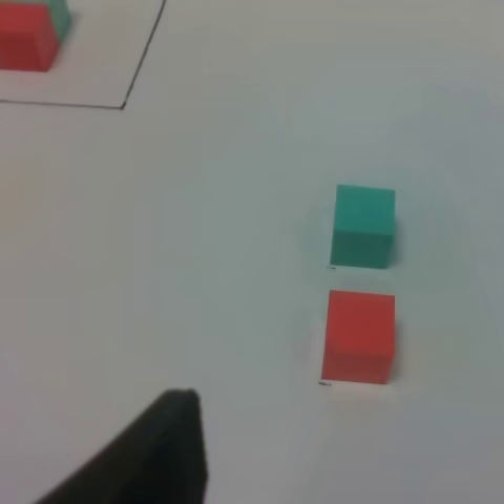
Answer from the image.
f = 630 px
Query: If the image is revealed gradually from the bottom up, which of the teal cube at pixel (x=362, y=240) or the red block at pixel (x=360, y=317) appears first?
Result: The red block
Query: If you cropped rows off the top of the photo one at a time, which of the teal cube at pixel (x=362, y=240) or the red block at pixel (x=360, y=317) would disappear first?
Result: The teal cube
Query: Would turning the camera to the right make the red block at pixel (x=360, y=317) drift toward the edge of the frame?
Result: No
